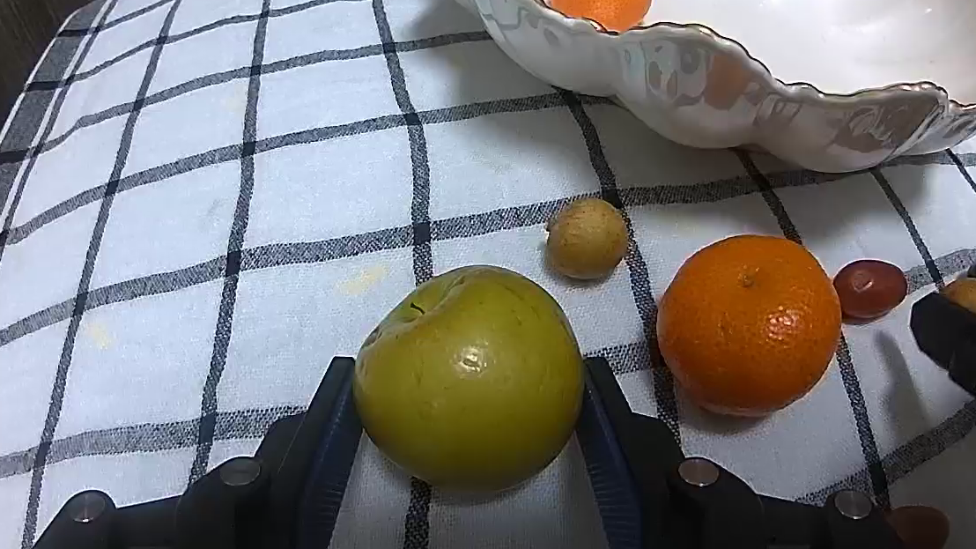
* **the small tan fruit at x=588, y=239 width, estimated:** 0.9 inches.
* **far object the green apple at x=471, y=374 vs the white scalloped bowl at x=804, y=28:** The white scalloped bowl.
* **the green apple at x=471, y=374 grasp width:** 1.8 inches.
